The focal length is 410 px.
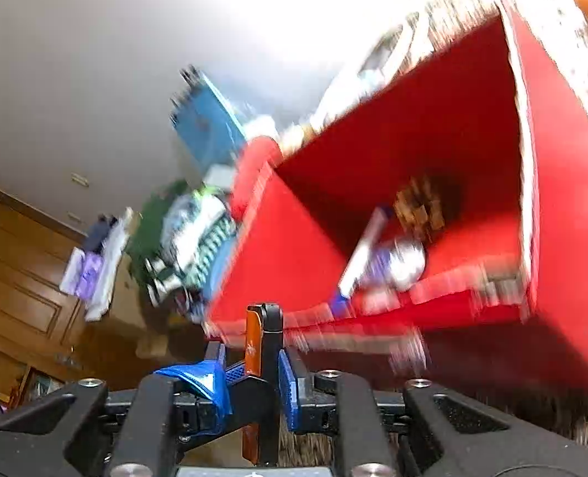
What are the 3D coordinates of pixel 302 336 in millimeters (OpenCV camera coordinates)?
(5, 51, 211)

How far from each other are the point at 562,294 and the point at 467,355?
48mm

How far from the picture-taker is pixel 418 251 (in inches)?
13.51

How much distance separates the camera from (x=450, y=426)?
0.223 feet

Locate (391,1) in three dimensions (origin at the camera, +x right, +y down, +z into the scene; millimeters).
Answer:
(177, -409, 614)

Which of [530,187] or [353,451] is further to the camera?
[530,187]

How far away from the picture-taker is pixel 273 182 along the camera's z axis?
1.354 feet

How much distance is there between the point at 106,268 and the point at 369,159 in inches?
41.24

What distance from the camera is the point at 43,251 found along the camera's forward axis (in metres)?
2.211

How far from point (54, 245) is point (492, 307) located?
2.639m

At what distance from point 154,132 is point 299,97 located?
0.506 m

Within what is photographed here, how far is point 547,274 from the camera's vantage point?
0.117 meters

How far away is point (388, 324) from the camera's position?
6.43 inches

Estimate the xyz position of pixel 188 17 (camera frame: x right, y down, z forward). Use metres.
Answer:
(-0.210, -0.468, 0.756)

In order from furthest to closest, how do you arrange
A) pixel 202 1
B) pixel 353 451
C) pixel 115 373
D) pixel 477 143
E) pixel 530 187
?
pixel 115 373
pixel 202 1
pixel 477 143
pixel 530 187
pixel 353 451

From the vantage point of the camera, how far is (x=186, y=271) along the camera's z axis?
0.835 meters

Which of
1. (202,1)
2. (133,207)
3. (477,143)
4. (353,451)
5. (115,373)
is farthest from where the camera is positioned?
(115,373)

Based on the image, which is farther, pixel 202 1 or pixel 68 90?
pixel 68 90

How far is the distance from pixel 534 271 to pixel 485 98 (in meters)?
0.184

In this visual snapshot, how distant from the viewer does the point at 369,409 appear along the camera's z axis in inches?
3.12

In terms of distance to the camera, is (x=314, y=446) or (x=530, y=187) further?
(x=314, y=446)

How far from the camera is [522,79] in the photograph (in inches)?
5.99

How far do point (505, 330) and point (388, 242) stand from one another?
279 millimetres
